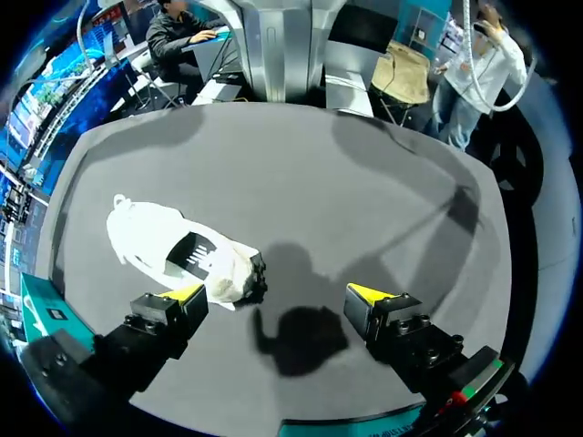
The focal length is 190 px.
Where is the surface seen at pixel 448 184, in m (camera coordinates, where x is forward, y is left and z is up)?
(0.316, -0.369, 0.076)

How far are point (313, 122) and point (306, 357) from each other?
0.417m

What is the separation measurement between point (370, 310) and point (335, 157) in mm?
299

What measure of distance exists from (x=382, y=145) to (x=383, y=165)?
0.179 feet

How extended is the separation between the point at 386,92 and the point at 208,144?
140.5cm

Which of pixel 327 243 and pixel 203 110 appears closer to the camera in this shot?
pixel 327 243

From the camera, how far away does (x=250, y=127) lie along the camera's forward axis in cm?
35.4

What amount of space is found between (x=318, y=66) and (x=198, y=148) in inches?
23.20

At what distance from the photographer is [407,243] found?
273 mm

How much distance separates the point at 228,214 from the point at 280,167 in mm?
117

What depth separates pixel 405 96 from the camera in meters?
1.067

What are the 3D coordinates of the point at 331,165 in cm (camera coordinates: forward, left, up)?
(32.2, -7.9, 9.2)

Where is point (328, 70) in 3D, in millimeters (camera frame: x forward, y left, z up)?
(812, -234, 810)

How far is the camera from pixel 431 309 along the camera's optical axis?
0.761ft

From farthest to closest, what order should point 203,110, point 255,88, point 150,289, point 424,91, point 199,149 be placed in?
point 424,91
point 255,88
point 203,110
point 199,149
point 150,289

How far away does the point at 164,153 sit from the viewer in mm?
340

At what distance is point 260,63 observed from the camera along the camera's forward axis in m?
0.512

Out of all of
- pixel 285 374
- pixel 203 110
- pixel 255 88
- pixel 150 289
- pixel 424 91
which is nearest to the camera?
pixel 285 374

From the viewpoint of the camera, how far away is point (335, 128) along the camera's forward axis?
1.159 ft

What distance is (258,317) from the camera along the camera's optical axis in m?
0.240

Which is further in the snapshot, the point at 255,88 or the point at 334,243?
the point at 255,88

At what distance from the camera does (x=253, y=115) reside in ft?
1.207
